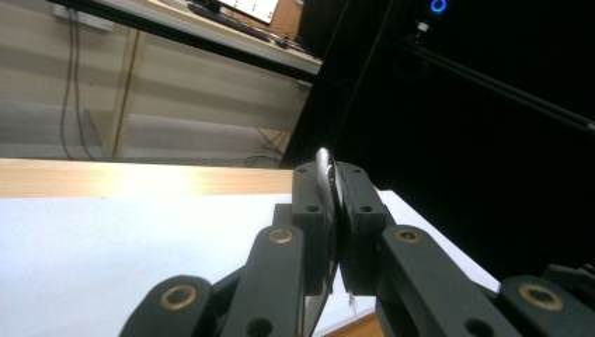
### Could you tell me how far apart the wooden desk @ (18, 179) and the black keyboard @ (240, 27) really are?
1394 mm

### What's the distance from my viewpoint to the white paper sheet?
259 mm

